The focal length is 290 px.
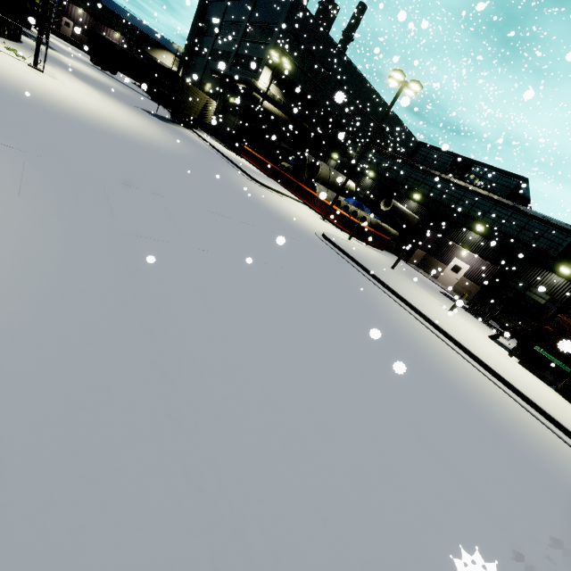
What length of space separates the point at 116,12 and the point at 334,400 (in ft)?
263

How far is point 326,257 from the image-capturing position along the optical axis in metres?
12.4

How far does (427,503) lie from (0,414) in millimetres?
4600

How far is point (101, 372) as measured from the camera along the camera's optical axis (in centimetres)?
290

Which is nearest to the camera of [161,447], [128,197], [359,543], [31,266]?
[161,447]

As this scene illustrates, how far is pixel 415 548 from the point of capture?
3027 mm

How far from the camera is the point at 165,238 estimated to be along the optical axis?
6.17m

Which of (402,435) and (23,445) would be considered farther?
(402,435)

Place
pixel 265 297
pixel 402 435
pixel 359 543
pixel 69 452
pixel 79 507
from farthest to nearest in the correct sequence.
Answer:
pixel 265 297, pixel 402 435, pixel 359 543, pixel 69 452, pixel 79 507

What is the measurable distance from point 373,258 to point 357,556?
15.8 meters

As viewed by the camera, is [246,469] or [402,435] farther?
[402,435]

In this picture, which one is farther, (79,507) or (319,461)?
(319,461)

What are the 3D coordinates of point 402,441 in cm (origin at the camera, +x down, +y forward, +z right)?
(241, 442, 182)

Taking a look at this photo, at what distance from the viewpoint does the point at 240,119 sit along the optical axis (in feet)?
103

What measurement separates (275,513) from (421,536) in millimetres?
1829

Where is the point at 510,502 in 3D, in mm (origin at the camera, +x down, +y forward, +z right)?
(3424, 4500, 3551)

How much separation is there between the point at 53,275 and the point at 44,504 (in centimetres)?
274

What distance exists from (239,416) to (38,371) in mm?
1992

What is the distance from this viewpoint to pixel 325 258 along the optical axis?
477 inches

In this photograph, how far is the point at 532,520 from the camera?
439 centimetres

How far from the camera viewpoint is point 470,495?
4.15m

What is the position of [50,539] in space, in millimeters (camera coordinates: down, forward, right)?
(1609, 1810, -1490)

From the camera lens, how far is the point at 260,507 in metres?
2.60
